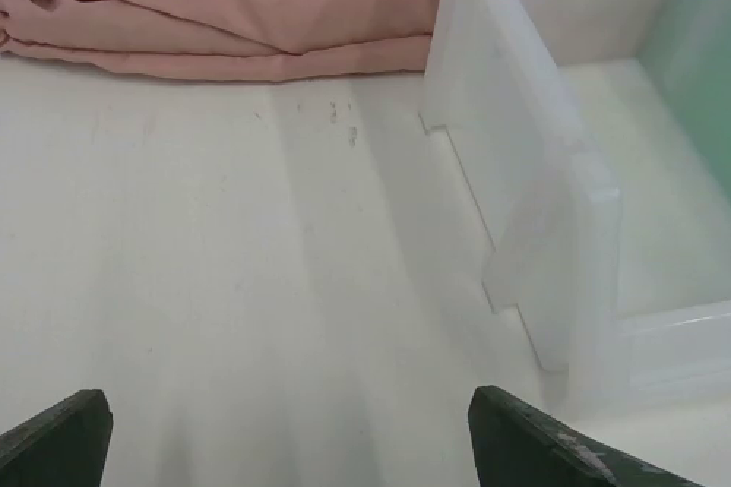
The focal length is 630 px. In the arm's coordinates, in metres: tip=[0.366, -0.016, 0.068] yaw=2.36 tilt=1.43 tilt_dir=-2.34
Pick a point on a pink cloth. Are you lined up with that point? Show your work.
Pink cloth: pixel (199, 24)
Spot straight below the gripper: (299, 476)
Offset right in the picture ≈ -0.041 m
Offset up in the picture ≈ 0.185 m
Picture right, in the arm's axes = (cos(yaw), sin(yaw)) = (cos(2.36), sin(2.36)) = (-0.710, 0.704)
Picture up, in the arm's axes = (-sin(yaw), cos(yaw)) = (-0.704, -0.710)
Move = offset right · picture right + offset up · picture up = -0.041 · (-0.710, 0.704) + 0.185 · (-0.704, -0.710) = (-0.101, -0.160) m
Target = tip + move = (0.366, -0.016) + (-0.101, -0.160) = (0.265, -0.176) m
Distance to move = √((-0.101)² + (-0.160)²) = 0.189 m
Lined up (within 0.02 m)? 0.189 ≥ 0.02, so no
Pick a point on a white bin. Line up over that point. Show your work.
White bin: pixel (668, 107)
Spot straight below the gripper: (299, 476)
Offset right in the picture ≈ 0.161 m
Offset up in the picture ≈ 0.158 m
Picture right, in the arm's axes = (cos(yaw), sin(yaw)) = (cos(2.36), sin(2.36)) = (-0.710, 0.704)
Picture up, in the arm's axes = (-sin(yaw), cos(yaw)) = (-0.704, -0.710)
Move = offset right · picture right + offset up · picture up = 0.161 · (-0.710, 0.704) + 0.158 · (-0.704, -0.710) = (-0.226, 0.001) m
Target = tip + move = (0.366, -0.016) + (-0.226, 0.001) = (0.140, -0.015) m
Distance to move = √((-0.226)² + 0.001²) = 0.226 m
Lined up already (within 0.02 m)? 0.226 ≥ 0.02, so no
